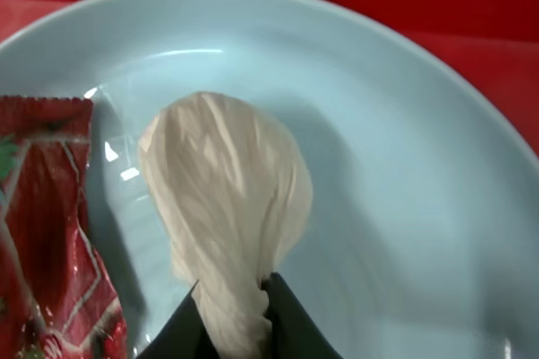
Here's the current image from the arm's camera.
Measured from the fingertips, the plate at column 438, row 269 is five centimetres away.
